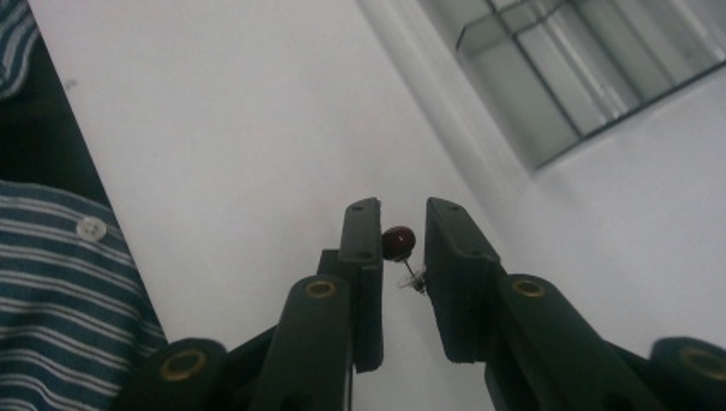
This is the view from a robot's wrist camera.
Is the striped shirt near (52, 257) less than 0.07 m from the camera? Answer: no
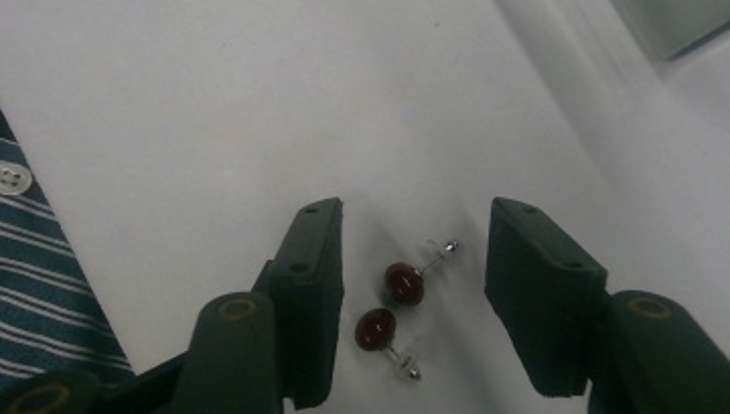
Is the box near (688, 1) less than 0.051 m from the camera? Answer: no
